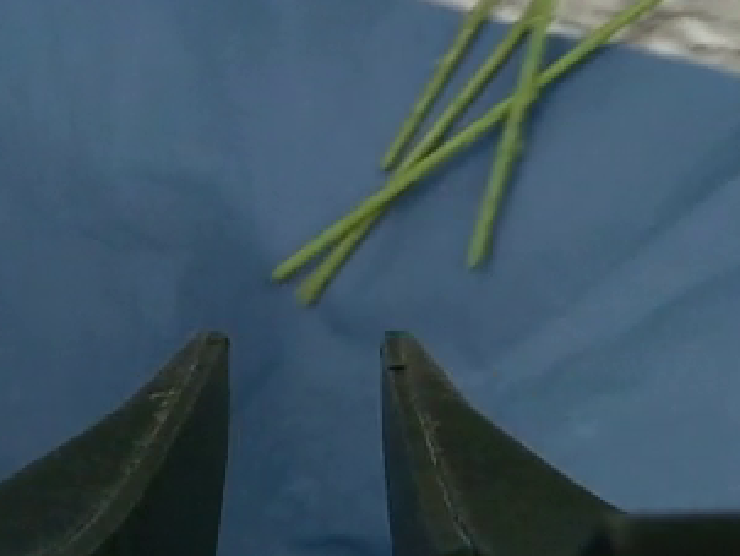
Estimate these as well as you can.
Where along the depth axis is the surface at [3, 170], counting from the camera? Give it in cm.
About 39.6 cm.
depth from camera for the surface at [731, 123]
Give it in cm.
About 33.2 cm.
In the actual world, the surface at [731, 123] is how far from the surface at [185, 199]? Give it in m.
About 0.204 m.
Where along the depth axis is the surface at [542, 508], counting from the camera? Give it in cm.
About 8.0 cm.
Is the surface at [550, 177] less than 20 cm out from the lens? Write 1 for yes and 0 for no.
0
